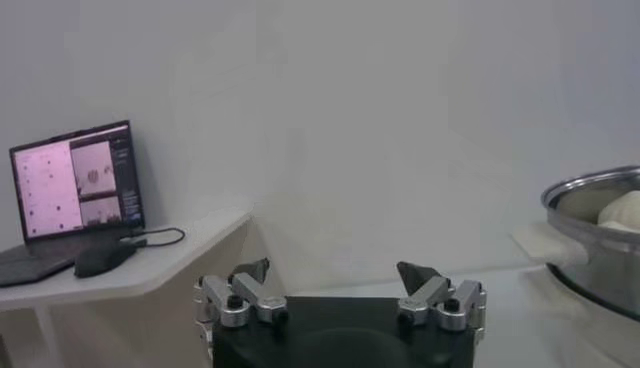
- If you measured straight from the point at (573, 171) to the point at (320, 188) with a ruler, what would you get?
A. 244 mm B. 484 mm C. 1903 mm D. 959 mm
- B. 484 mm
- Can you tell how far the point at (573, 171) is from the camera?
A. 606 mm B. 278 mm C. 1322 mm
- A. 606 mm
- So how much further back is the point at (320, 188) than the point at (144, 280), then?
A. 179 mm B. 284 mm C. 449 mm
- B. 284 mm
